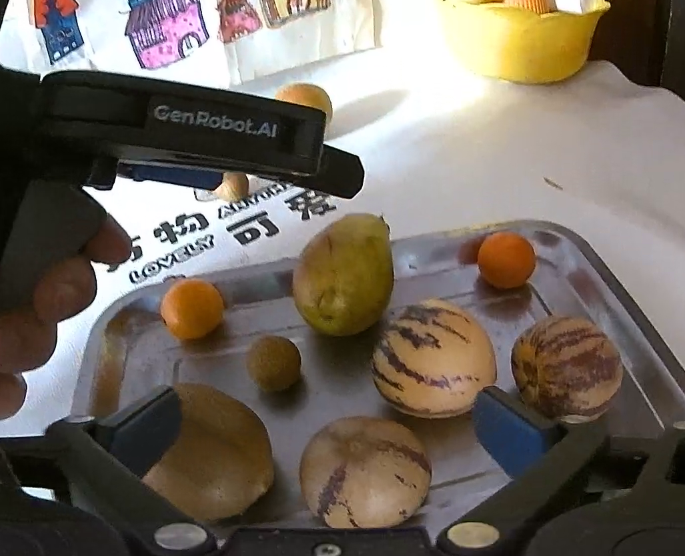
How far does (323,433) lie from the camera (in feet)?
0.61

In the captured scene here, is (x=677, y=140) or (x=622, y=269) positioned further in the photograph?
(x=677, y=140)

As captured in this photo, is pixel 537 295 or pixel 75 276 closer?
pixel 75 276

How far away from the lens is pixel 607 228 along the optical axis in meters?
0.31

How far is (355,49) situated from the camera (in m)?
0.54

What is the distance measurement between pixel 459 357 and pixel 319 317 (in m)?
0.08

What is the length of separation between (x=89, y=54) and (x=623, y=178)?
0.48 metres

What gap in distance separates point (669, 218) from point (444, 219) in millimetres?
177

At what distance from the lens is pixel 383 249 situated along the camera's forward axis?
0.26 meters

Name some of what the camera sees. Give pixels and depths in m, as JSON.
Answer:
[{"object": "greenish mango", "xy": [341, 281], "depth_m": 0.241}, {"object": "small brown fruit", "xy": [274, 362], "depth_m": 0.238}, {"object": "metal tray", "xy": [576, 281], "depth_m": 0.277}, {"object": "yellow bowl", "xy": [523, 39], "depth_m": 0.429}]

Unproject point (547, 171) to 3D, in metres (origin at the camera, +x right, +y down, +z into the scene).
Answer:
(0.165, -0.085, 0.372)

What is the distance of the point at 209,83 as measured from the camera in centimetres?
46.4

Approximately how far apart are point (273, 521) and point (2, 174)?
6.79 inches

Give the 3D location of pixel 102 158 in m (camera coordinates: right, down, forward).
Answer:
(-0.073, -0.036, 0.137)

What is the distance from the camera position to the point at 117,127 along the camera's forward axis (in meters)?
0.12

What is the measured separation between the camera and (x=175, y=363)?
0.27 meters

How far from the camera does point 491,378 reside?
0.679 feet

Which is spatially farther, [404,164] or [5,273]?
[404,164]
